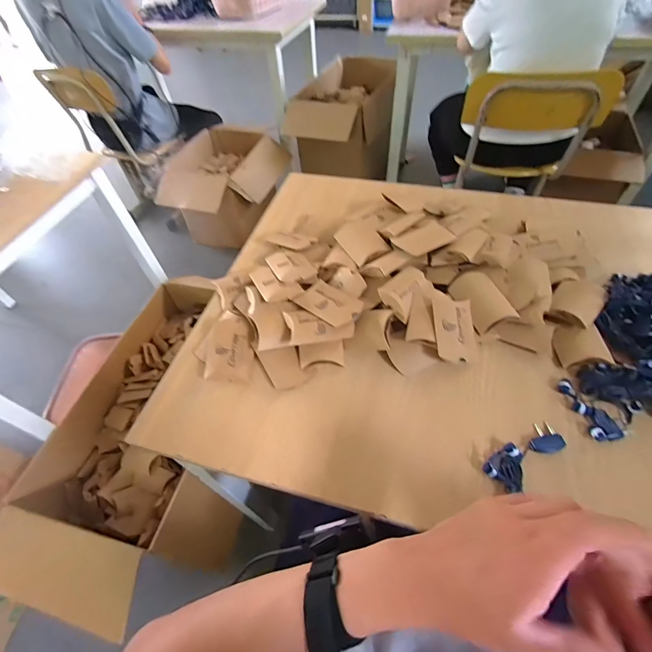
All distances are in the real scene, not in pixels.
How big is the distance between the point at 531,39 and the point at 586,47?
14.2 cm

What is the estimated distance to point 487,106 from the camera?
102.4cm

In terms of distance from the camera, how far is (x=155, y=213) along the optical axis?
2091mm

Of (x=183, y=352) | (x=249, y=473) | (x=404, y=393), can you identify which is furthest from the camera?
(x=183, y=352)

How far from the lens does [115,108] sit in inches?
55.93

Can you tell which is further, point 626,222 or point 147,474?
point 147,474

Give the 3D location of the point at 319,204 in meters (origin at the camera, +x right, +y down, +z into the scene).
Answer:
(-0.012, -0.227, 0.654)

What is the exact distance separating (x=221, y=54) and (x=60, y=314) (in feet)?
5.98

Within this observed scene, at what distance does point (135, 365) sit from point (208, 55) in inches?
85.54

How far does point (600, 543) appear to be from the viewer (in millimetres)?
199

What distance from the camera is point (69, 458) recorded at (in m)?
0.88

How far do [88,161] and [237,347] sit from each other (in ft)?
2.40

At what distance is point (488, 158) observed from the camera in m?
1.20

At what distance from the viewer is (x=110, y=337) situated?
1.39 meters

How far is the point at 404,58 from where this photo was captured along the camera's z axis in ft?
4.37

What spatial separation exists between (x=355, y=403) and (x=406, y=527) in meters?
0.14

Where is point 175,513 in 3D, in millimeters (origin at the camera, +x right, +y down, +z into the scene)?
(-312, 389, 726)

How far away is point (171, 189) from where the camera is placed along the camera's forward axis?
1.48 meters

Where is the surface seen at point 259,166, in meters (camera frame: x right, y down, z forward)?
(-0.294, -0.706, 1.543)

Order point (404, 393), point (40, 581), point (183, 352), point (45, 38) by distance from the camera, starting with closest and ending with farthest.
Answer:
1. point (404, 393)
2. point (183, 352)
3. point (40, 581)
4. point (45, 38)

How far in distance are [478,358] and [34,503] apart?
3.281 ft

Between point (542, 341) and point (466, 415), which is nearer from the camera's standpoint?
point (466, 415)

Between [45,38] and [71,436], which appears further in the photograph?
[45,38]
